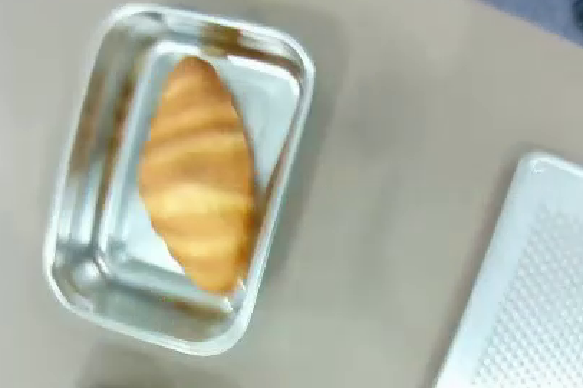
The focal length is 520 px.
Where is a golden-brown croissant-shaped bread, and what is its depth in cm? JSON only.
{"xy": [194, 163], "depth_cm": 27.7}
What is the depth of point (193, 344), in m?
0.292
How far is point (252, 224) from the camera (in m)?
0.309
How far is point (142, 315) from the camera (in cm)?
30.6
